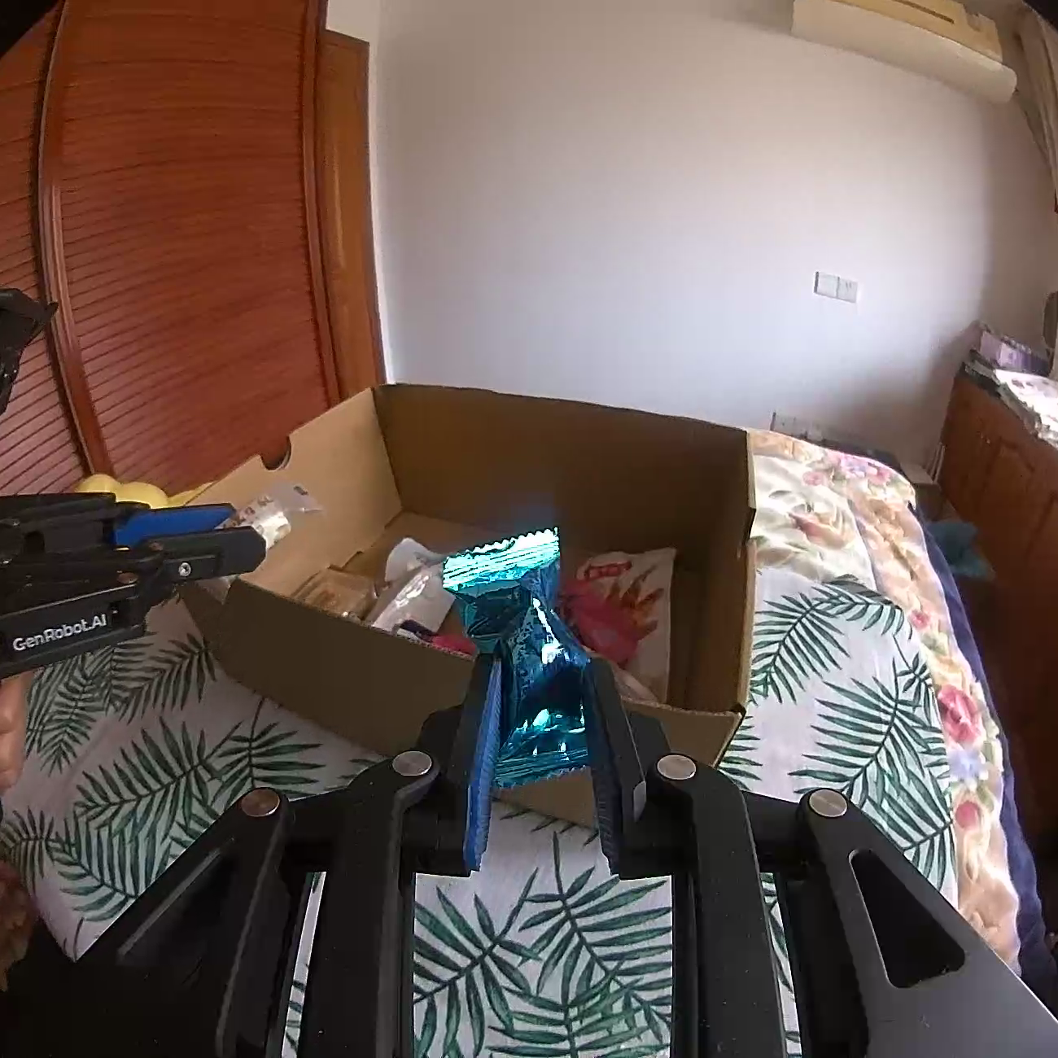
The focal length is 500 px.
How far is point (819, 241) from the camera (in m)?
1.385
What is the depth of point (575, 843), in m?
0.214
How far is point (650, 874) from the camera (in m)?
0.066
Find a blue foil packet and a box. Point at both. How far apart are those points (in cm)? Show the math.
Blue foil packet: at (505, 585), depth ≈ 12.5 cm
Box: at (442, 468), depth ≈ 41.4 cm
Gap across the image ≈ 10.3 cm
Depth gap = 41.4 − 12.5 = 28.9 cm
Distance = √(gap across the image² + depth gap²) = √(10.3² + 28.9²) = 30.7 cm
